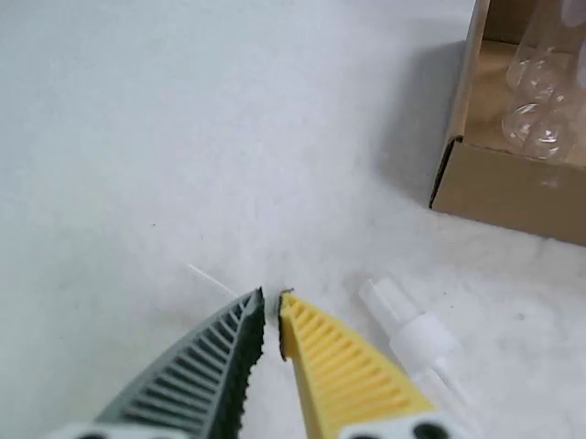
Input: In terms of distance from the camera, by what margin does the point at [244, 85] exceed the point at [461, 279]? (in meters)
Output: 0.083
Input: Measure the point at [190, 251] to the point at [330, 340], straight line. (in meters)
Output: 0.126
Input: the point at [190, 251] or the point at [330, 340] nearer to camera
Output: point at [330, 340]
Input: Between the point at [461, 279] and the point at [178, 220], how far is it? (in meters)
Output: 0.148
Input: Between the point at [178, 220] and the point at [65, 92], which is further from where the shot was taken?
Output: point at [65, 92]
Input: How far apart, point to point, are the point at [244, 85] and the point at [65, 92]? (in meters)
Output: 0.130
